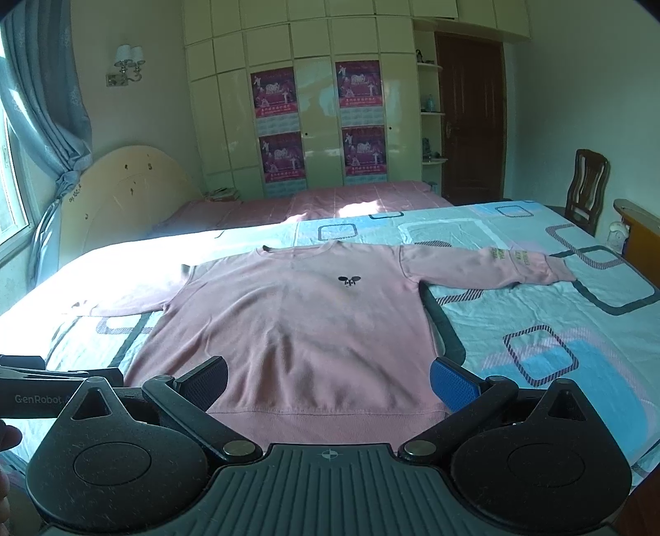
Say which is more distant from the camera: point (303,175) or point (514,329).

point (303,175)

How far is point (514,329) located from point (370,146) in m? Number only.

2.53

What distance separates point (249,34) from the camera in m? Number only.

1.97

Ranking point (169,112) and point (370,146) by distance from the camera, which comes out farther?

point (370,146)

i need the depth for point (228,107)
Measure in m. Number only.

2.34

